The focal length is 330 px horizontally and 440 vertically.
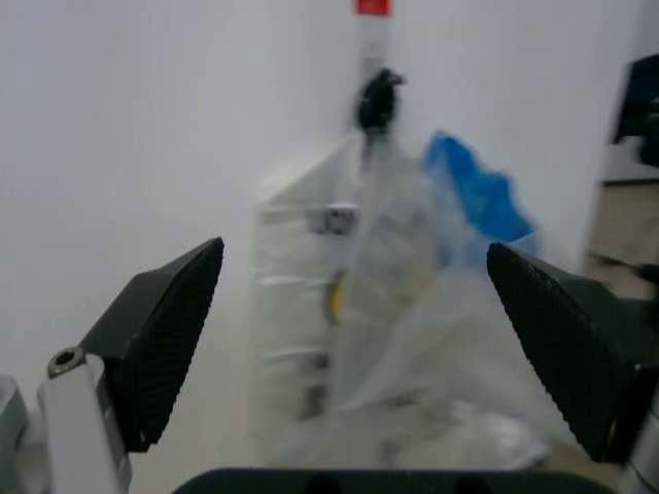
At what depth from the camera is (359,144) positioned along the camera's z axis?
1.512 feet

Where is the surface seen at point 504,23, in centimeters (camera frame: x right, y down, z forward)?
(27.8, -26.7, 51.6)

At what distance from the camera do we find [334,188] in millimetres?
463

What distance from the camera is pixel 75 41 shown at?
35.2cm

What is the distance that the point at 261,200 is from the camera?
455mm

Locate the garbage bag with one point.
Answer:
(432, 339)

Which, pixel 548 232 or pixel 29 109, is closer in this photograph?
pixel 29 109

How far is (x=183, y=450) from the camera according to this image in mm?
503

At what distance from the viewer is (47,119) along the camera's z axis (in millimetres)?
360

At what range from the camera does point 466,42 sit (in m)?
0.503

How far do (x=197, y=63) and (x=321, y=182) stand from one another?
187mm

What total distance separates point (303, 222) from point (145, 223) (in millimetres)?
200

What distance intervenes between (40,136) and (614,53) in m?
0.894

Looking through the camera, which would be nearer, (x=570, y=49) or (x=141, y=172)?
(x=141, y=172)

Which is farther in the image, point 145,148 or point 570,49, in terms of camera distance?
point 570,49

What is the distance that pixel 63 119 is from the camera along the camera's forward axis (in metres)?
0.365

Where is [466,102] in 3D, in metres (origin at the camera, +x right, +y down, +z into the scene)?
(0.223, -0.176, 0.526)

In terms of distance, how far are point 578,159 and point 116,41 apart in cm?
76.8
